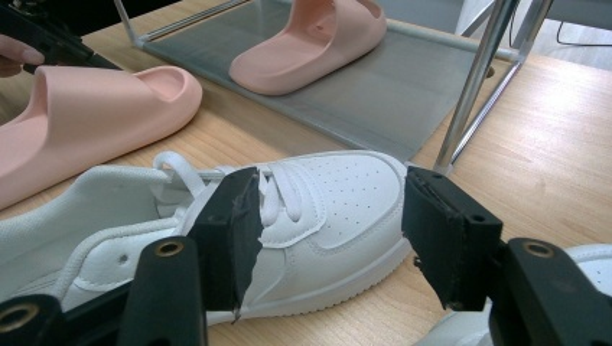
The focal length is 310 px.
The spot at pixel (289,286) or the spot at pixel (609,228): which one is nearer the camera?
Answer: The spot at pixel (289,286)
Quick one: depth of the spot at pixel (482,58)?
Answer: Around 7.2 in
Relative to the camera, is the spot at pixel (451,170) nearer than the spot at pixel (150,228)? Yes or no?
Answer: No
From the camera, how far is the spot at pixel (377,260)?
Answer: Around 7.4 in
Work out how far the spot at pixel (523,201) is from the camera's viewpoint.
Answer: Around 9.9 in
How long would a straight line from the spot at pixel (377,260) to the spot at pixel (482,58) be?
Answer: Around 5.3 in
